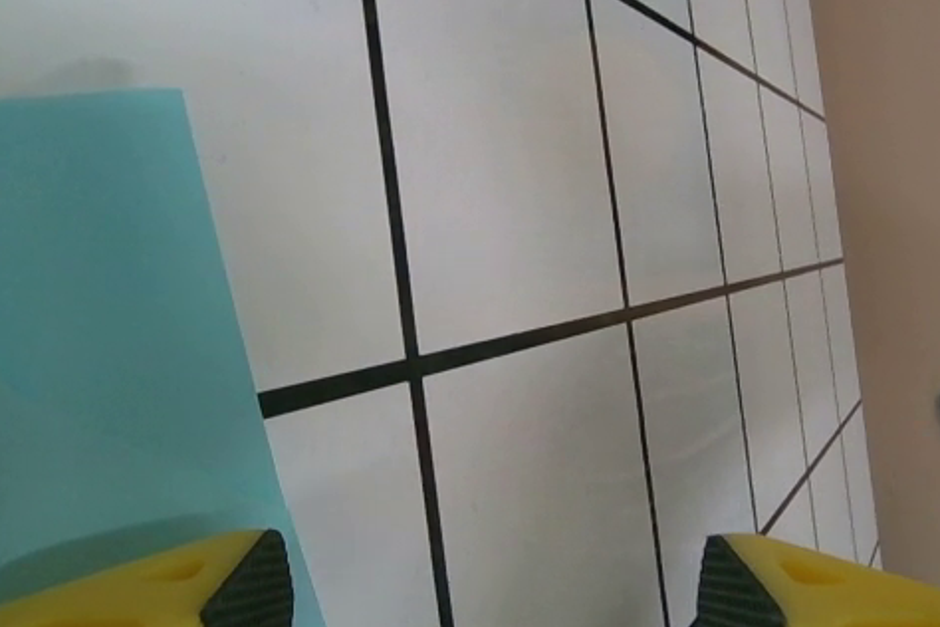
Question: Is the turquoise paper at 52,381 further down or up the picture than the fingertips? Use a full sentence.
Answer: In the picture, the turquoise paper at 52,381 appears further up.

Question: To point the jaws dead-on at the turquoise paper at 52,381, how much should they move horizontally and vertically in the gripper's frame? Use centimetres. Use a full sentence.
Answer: Aligning the claw with the turquoise paper at 52,381 in the gripper's frame takes 5.1 cm left and 2.3 cm up.

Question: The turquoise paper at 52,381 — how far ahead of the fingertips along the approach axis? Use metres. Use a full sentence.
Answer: For the fingertips to be even with the turquoise paper at 52,381, the arm must advance 0.006 m.

